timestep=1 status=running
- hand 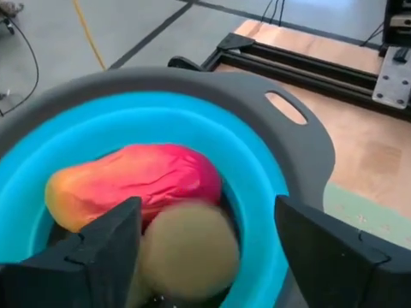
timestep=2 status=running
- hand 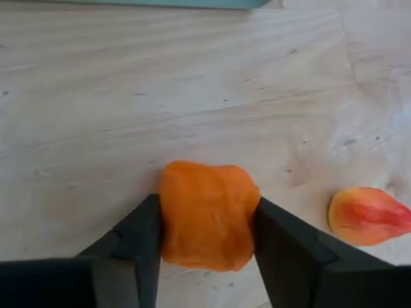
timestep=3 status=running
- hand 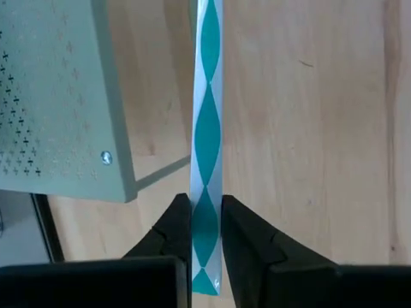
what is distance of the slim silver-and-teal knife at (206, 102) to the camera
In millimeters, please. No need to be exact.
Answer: 98
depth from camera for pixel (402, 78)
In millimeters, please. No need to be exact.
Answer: 227
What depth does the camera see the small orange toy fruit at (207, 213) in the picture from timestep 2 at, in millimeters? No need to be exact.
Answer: 93
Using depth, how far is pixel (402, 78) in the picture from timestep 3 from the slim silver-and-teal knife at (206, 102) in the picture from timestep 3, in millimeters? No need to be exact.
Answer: 203
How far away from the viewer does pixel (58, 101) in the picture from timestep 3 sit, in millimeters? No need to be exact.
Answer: 177
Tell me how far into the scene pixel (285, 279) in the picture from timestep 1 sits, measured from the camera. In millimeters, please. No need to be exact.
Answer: 126
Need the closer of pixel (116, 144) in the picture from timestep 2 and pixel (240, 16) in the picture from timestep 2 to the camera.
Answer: pixel (116, 144) in the picture from timestep 2
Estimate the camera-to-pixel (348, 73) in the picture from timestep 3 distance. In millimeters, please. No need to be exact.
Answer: 241
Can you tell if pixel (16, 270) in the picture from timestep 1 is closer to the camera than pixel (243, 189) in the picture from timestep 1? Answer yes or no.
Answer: yes
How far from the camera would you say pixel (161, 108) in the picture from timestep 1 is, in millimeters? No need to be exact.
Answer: 206
